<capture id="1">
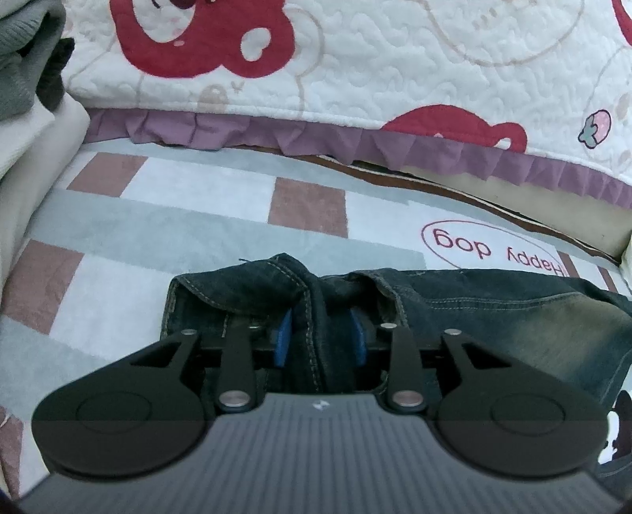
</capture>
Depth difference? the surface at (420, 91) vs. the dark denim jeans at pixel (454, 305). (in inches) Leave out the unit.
2.4

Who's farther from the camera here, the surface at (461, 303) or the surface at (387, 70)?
surface at (387, 70)

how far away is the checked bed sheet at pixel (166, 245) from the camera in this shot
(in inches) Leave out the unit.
7.8

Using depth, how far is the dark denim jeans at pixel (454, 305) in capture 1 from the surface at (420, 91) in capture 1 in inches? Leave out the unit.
8.5

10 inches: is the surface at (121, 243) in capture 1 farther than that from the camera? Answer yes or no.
no

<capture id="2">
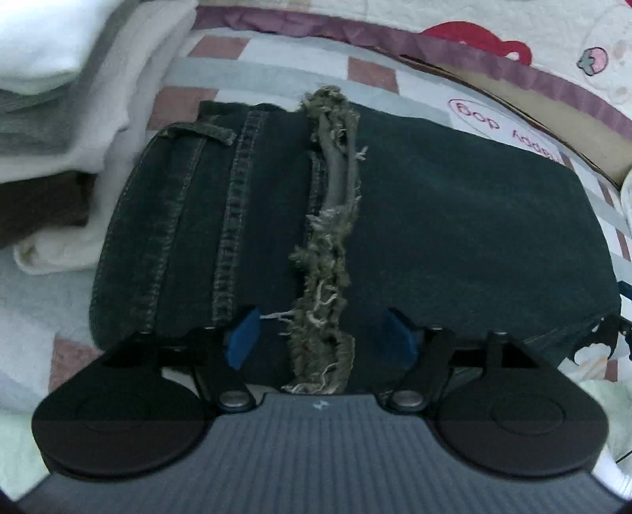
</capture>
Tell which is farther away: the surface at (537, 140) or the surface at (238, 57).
surface at (537, 140)

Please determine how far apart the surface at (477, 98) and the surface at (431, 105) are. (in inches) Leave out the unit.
4.7

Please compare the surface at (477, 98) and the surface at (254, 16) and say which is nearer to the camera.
surface at (254, 16)

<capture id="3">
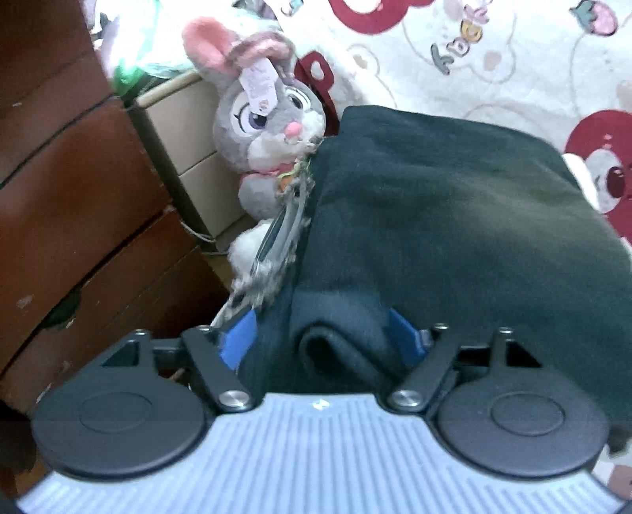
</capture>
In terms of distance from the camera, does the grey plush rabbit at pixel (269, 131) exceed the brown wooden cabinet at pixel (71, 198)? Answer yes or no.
yes

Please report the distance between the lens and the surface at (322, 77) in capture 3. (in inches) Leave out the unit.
17.9

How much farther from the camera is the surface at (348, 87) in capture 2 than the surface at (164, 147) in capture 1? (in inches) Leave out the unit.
2.0

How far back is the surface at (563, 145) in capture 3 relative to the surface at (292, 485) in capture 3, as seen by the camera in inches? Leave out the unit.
9.8

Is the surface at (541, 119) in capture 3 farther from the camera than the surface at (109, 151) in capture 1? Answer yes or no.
yes

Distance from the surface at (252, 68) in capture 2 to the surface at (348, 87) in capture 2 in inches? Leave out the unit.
4.7

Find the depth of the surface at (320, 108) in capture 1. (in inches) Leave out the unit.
11.2

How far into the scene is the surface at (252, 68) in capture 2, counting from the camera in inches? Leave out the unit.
11.8

